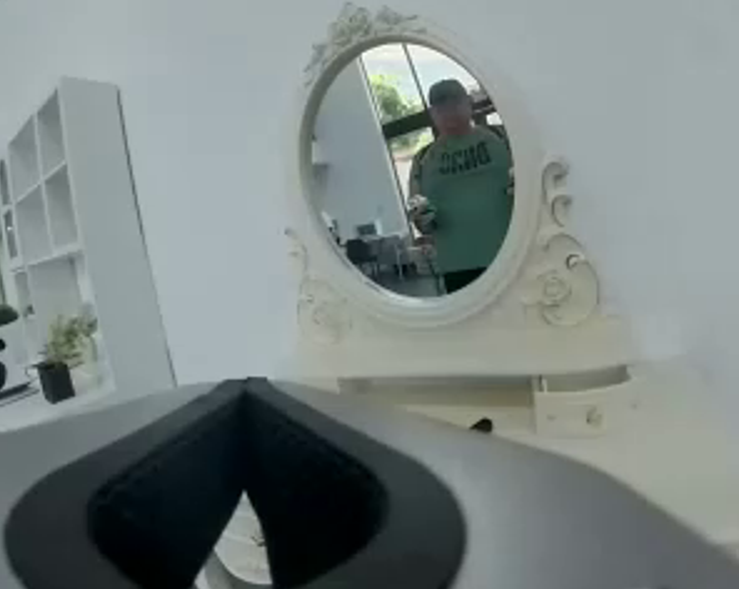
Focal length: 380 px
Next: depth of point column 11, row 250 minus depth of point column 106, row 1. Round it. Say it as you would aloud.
Thirty-three centimetres
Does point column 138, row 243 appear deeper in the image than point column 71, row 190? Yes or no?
Yes
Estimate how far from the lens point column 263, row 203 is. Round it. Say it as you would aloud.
Ninety-three centimetres
